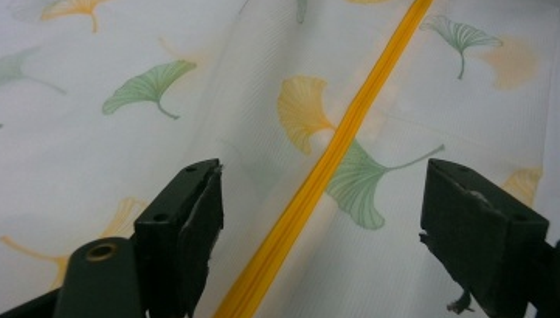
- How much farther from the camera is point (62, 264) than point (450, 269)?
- 58 mm
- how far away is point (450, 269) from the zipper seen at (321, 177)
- 85 mm
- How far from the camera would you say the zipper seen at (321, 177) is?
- 161 mm
